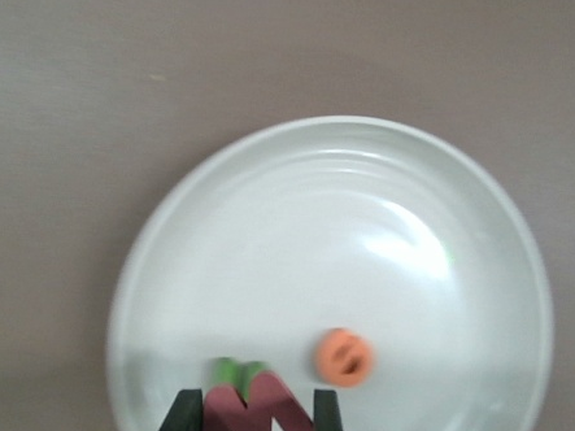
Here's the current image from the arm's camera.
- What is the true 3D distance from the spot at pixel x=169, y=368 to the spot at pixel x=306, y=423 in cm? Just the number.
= 9.0
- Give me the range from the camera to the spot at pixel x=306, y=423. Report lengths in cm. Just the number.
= 14.7
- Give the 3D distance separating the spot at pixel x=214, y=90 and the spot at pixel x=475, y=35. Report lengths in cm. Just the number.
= 13.5
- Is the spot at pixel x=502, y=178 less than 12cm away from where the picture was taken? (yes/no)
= No
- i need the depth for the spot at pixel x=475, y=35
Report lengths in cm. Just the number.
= 25.7
